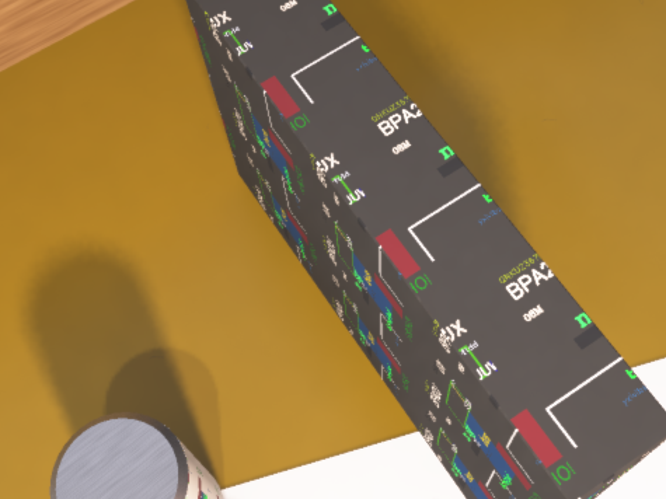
(1) what is distance of the can seen at (136, 495) to the camera
A rough figure will do.
Solution: 46cm
(2) what is distance of pixel (194, 383) to the camera
A rough figure will do.
Solution: 60cm
(3) what is distance of the box seen at (417, 254) to the camera
A rough figure will do.
Solution: 41cm
(4) what is distance of pixel (574, 353) to the camera
A rough figure will do.
Solution: 39cm
